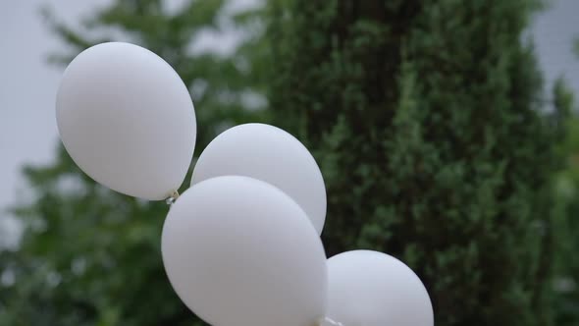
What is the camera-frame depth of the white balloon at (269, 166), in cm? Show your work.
Edges: (195, 165), (326, 214)
Real size across the view ≈ 25.4 cm
Size in pixels = √((326 - 195)² + (214 - 165)²) = 140 px
Focal length ≈ 1700 px
Distance from the camera = focal length · real size / size in pixels = 1700 · 25.4 / 140 = 308.4 cm
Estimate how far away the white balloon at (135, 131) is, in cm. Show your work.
Edges: (127, 43), (127, 195)
Real size across the view ≈ 26.5 cm
Size in pixels = 195 - 43 = 152 px
Distance from the camera = focal length · real size / size in pixels = 1700 · 26.5 / 152 = 296.4 cm
